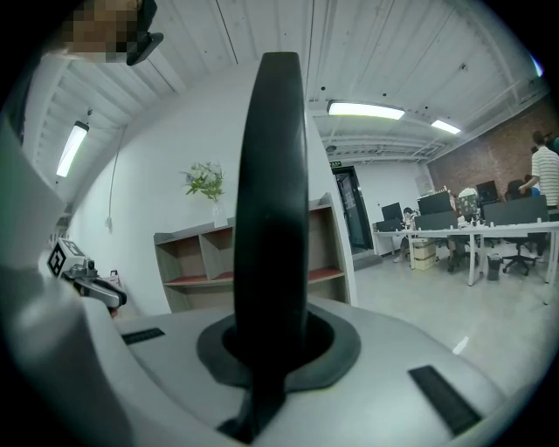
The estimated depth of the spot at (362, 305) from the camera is 64.6 in.
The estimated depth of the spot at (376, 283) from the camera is 81.1 in.
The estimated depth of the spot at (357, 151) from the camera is 114.4 in.
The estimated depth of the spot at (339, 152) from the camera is 114.0 in.
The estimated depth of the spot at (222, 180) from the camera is 26.1 in.
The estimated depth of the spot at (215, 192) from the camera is 22.4 in.
